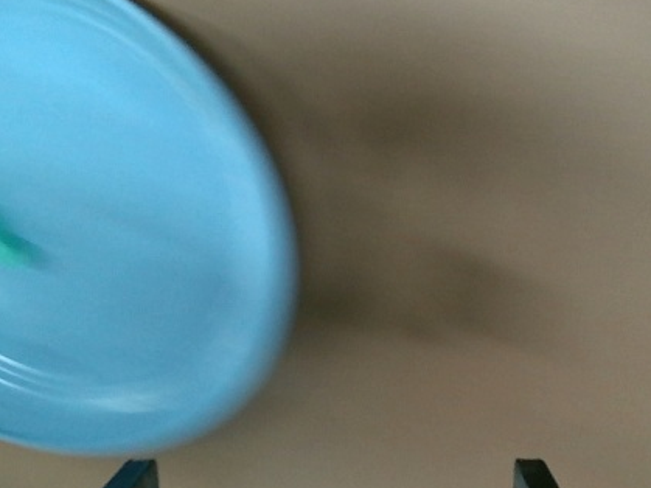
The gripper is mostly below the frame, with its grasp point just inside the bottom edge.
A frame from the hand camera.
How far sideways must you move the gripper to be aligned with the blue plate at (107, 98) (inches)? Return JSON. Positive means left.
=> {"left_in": 3.4}
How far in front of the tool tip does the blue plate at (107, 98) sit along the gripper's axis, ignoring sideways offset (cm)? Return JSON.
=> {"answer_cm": 5.9}
